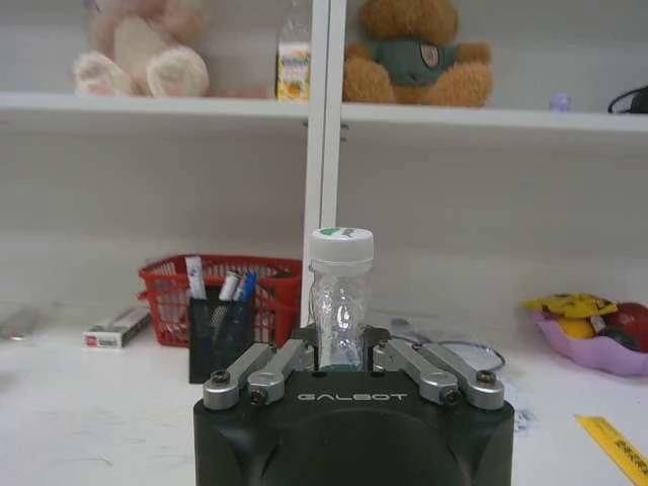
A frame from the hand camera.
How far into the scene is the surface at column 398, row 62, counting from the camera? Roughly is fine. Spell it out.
Fifty-nine centimetres.

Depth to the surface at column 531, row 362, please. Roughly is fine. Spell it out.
Sixty centimetres.

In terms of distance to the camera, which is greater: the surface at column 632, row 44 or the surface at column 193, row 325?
The surface at column 632, row 44.

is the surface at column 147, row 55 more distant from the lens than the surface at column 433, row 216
No.

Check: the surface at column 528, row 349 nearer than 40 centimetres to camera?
No.

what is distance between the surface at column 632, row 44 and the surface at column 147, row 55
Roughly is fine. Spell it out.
Seventy-eight centimetres.

